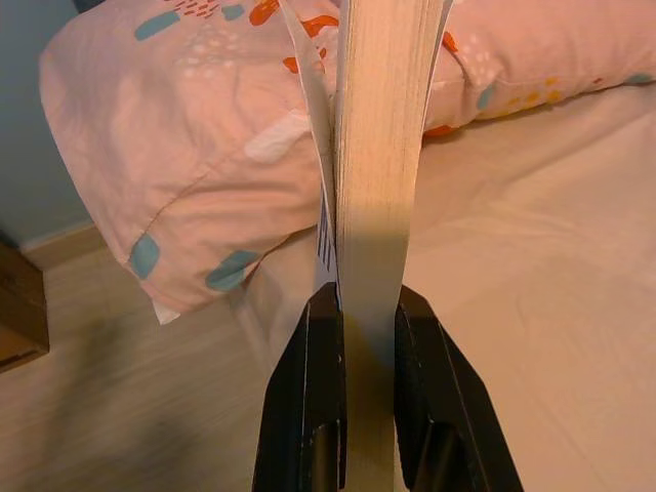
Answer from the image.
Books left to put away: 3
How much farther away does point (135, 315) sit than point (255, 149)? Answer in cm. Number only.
53.0
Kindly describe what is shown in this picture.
A black gripper holds a book with its page edges facing the camera, in front of a bed with pale bedding and a patterned pink pillow.
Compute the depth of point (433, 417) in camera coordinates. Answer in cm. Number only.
6.6
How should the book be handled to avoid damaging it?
Grip both covers firmly but gently.
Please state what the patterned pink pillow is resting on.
The patterned pink pillow is resting on the bed.
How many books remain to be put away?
3 books
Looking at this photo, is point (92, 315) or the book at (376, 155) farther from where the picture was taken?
point (92, 315)
